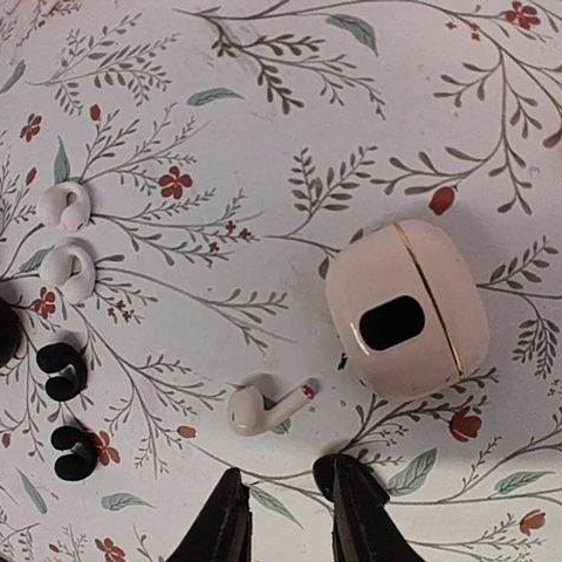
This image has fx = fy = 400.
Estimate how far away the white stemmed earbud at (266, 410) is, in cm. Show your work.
True size ≈ 2.5 cm
Opposite edges: (227, 412), (299, 409)
Apparent size = √((299 − 227)² + (412 − 409)²) = 72 px
Distance from the camera = focal length × true size ÷ apparent size = 400 × 2.5 ÷ 72 = 13.9 cm
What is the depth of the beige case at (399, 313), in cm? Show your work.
True size ≈ 4.2 cm
Opposite edges: (341, 338), (473, 282)
Apparent size = √((473 − 341)² + (338 − 282)²) = 143 px
Distance from the camera = focal length × true size ÷ apparent size = 400 × 4.2 ÷ 143 = 11.7 cm
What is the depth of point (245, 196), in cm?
14.5
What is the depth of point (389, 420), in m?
0.132
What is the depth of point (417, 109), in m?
0.131
